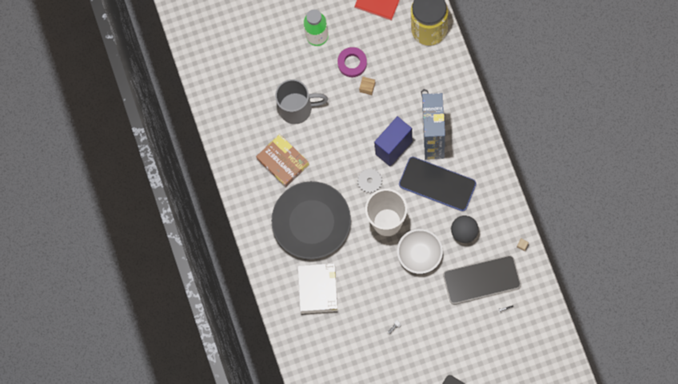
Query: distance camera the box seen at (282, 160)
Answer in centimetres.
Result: 369
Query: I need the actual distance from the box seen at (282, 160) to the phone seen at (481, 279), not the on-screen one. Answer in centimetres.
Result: 47
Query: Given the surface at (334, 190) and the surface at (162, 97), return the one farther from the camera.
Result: surface at (162, 97)
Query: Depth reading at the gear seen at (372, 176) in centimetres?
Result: 368
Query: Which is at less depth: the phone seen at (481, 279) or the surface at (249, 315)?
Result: phone seen at (481, 279)
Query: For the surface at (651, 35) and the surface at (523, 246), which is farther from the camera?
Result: surface at (651, 35)
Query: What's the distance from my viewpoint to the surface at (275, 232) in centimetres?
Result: 365
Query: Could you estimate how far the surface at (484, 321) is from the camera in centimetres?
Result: 361
